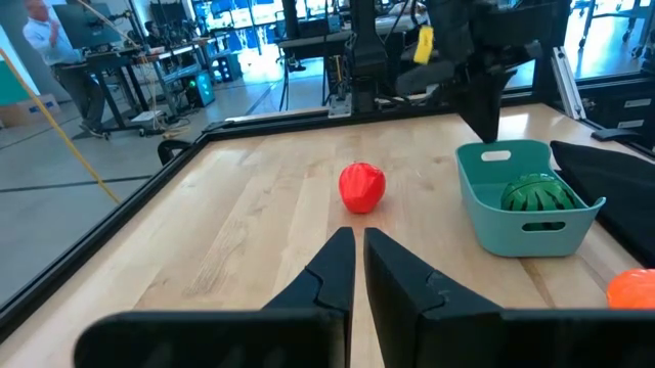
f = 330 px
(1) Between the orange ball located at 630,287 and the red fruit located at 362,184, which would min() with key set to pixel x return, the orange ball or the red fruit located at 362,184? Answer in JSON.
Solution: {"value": "the red fruit"}
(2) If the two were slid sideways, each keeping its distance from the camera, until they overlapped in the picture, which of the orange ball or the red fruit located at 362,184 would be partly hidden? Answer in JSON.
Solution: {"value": "the red fruit"}
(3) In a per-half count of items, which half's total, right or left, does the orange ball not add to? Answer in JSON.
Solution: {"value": "left"}
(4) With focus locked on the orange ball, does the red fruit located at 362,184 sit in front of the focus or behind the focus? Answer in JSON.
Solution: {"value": "behind the focus"}
